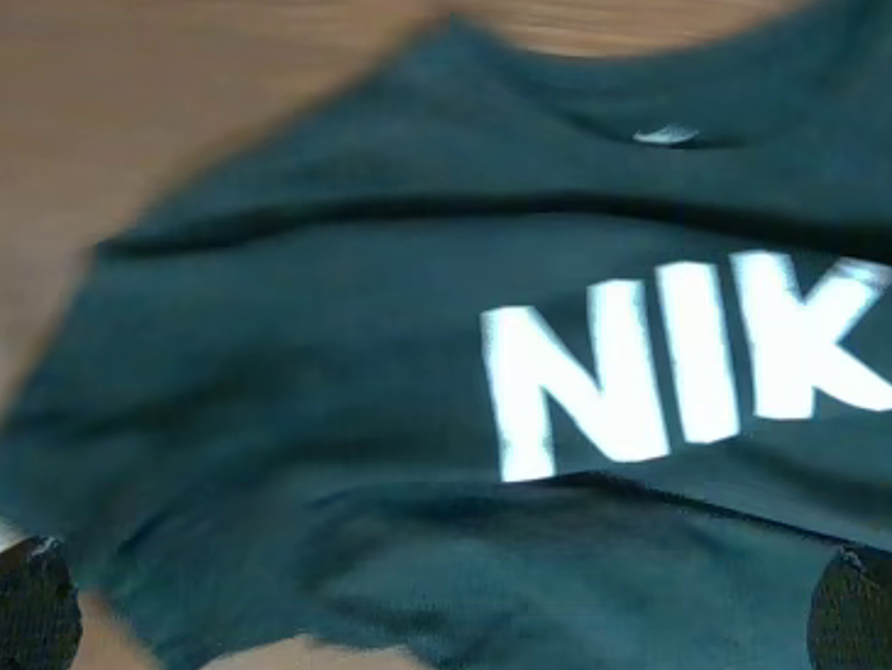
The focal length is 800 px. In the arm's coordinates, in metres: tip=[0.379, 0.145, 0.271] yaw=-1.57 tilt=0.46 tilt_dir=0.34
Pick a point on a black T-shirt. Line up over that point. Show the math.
Black T-shirt: at (604, 331)
Where the gripper would land: (542, 367)
Error right in the picture: about 0.028 m
Error up in the picture: about 0.017 m
Picture right, in the arm's axes = (cos(yaw), sin(yaw)) = (cos(-1.57), sin(-1.57)) = (0.001, -1.000)
Picture up, in the arm's axes = (-sin(yaw), cos(yaw)) = (1.000, 0.001)
Move = error right * picture right + error up * picture up = 0.028 * (0.001, -1.000) + 0.017 * (1.000, 0.001) = (0.017, -0.028) m
Goal = tip + move = (0.379, 0.145) + (0.017, -0.028) = (0.396, 0.117) m
Length of the move = sqrt(0.017^2 + (-0.028)^2) = 0.033 m
Already lined up (within 0.02 m)? 0.033 >= 0.02, so no
